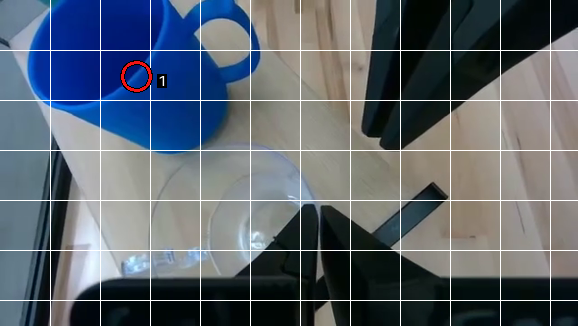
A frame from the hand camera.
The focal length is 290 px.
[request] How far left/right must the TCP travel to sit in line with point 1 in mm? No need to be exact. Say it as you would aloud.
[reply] Ninety-five millimetres left
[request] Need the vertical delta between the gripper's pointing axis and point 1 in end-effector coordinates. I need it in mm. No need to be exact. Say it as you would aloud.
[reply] Forty-seven millimetres up
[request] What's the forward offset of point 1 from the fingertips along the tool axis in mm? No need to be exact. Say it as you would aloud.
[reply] Sixty-eight millimetres
